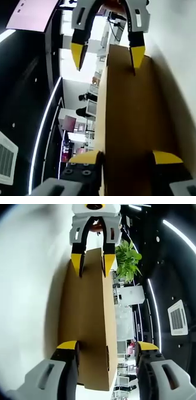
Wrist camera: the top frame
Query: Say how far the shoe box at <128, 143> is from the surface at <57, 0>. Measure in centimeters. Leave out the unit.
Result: 103.1
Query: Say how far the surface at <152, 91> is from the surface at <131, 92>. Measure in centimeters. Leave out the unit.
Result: 3.8
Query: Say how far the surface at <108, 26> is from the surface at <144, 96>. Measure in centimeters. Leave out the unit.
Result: 493.7
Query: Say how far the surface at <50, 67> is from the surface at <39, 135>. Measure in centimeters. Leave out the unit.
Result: 257.6
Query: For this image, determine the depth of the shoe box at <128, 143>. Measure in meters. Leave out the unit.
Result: 0.121
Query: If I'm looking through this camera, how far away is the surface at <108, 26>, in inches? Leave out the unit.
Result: 168.1
